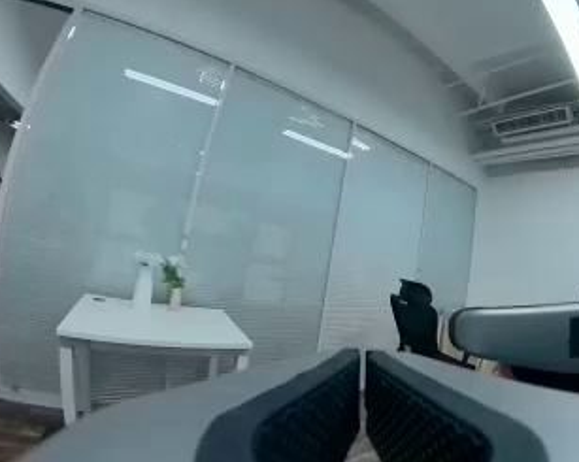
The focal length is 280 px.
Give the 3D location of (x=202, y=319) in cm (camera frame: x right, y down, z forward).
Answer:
(-46.1, 45.8, 148.9)

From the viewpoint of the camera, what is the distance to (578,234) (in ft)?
6.88

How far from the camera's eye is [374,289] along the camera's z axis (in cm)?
238.0

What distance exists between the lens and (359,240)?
2290 millimetres

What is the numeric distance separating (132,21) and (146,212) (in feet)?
3.84

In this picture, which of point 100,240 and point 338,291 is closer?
point 100,240

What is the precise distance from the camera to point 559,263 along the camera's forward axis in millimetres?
2226

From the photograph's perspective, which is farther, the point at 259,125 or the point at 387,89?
the point at 387,89

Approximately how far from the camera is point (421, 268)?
263.8cm

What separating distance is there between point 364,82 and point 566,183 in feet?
8.68

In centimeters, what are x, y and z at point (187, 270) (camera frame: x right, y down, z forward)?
(-62.4, 24.0, 176.2)

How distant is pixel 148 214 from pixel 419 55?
288.9 cm

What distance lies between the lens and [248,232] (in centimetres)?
191.7

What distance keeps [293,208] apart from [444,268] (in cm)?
192.0

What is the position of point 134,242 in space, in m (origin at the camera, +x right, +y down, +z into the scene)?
(-0.895, 0.068, 1.629)

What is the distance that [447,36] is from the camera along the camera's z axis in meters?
1.99

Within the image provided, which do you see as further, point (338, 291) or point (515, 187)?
point (515, 187)

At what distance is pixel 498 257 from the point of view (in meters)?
2.80

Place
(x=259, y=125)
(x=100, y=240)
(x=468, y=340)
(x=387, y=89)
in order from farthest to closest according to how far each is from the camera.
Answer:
(x=387, y=89), (x=259, y=125), (x=100, y=240), (x=468, y=340)

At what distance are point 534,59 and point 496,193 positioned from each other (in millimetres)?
1749

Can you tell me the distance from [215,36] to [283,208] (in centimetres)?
126.2

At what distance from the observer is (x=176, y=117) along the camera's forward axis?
1.69m

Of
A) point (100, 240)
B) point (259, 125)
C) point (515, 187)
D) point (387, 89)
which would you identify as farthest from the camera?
point (515, 187)
